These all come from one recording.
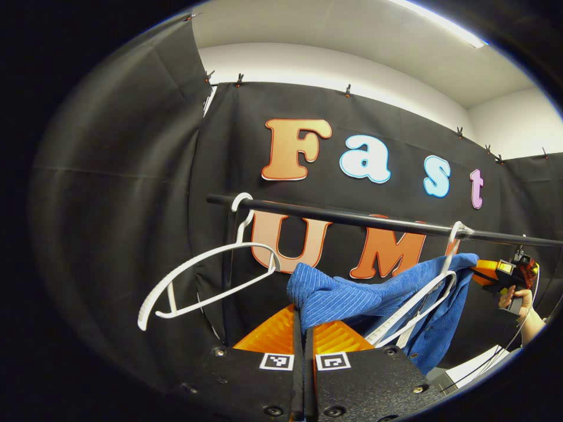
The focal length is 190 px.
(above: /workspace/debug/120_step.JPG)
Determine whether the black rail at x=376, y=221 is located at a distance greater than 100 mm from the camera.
Yep
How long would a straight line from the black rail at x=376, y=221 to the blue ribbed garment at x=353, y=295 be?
Around 138 mm.
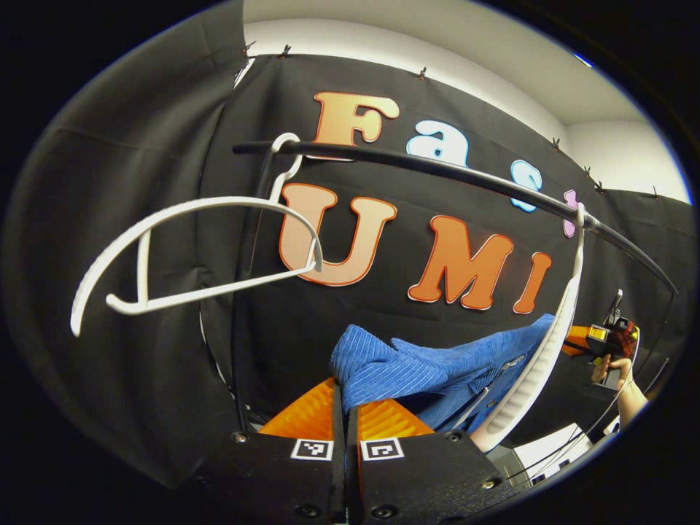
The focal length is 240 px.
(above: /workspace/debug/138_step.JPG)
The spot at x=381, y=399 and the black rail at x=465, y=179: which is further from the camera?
The more distant is the black rail at x=465, y=179.
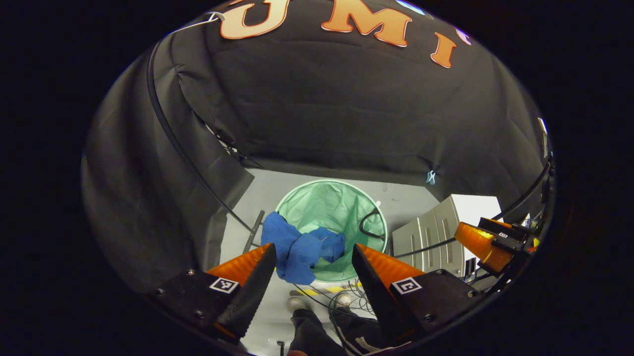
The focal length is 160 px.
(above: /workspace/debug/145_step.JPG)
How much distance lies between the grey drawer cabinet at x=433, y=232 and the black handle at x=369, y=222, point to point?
Roughly 286 mm.
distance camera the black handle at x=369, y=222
About 506 mm from the camera.
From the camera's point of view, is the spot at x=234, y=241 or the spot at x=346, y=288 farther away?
The spot at x=234, y=241 is further.
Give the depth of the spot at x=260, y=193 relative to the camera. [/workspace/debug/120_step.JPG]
Estimated at 722 mm.
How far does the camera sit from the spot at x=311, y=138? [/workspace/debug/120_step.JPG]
The camera is 717 mm from the spot at x=311, y=138.
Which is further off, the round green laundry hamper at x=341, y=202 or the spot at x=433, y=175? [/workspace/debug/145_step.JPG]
It's the spot at x=433, y=175.
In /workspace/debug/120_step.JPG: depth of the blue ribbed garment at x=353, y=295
116 mm, roughly.
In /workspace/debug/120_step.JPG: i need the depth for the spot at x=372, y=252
Looks like 681 mm.
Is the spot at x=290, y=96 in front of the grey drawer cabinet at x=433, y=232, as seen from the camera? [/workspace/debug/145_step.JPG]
Nope
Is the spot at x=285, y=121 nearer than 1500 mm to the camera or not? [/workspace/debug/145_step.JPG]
Yep
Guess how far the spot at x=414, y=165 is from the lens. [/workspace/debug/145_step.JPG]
958 mm, roughly.
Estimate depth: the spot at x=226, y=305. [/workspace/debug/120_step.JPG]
Around 288 mm.
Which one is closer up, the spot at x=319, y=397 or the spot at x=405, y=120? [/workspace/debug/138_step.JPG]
The spot at x=319, y=397 is nearer the lens.
